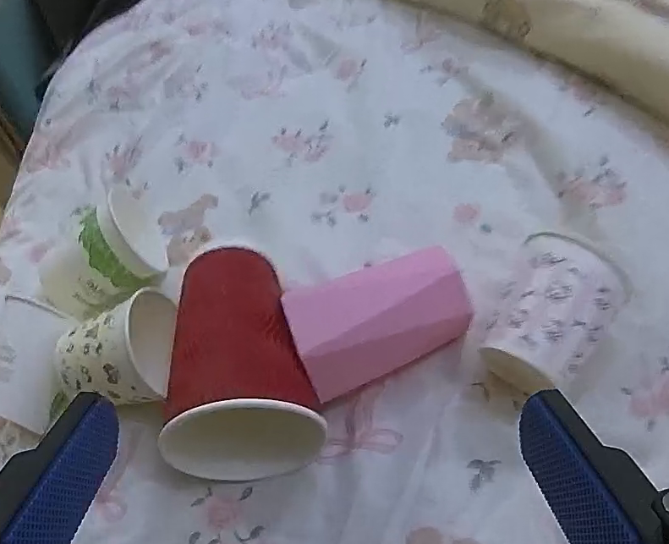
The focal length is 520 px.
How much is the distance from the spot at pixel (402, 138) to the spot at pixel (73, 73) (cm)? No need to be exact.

Approximately 42 centimeters.

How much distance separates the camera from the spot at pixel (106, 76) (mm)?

Approximately 538 millimeters.

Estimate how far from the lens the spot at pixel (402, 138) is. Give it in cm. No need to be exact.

Approximately 41 centimeters.

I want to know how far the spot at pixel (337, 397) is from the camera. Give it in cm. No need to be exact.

Approximately 30 centimeters.

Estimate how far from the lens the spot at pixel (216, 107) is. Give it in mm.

Approximately 479 millimeters.

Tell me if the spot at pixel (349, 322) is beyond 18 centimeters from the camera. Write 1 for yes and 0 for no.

1

